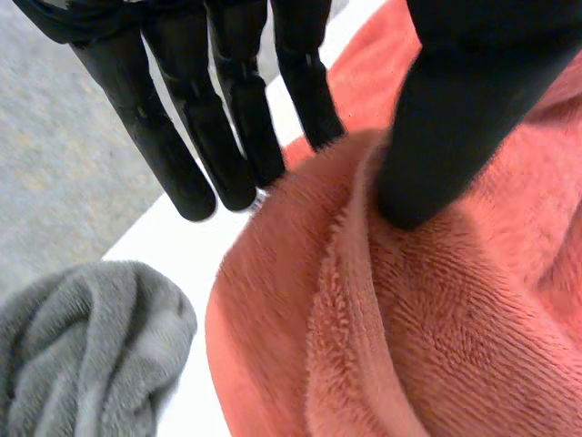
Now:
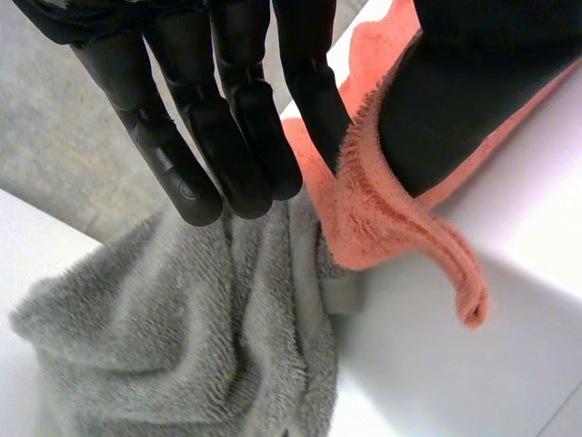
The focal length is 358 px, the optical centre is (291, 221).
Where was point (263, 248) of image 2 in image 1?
[48, 407]
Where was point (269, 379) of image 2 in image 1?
out of view
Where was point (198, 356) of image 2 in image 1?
out of view
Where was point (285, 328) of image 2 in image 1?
out of view
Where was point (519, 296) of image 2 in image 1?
out of view
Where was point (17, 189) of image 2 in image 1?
out of view
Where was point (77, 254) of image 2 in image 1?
out of view
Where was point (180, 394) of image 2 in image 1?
out of view
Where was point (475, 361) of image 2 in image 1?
out of view
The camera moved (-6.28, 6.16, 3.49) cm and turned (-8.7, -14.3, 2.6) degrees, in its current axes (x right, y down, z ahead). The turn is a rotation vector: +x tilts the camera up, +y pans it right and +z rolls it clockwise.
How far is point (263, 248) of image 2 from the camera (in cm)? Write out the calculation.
In image 1: (48, 407)
Lens distortion: small
With the camera's turn undone = (48, 407) rotated by (8.7, 14.3, -2.6) degrees = (177, 333)
Parallax in x = 177 - 263 = -86 px
Pixels from centre = 177 - 291 = -114 px
Depth = (focal length × move right - pixels from centre × move ahead) / parallax = (358 × (-6.28) - (-114) × 3.49) / (-86) = (-2248.24 - (-397.86)) / (-86) = -1850.38 / (-86) = 21.5 cm
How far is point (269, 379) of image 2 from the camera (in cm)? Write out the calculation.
In image 1: out of view, so can't triangulate
Depth ≈ 18.3 cm
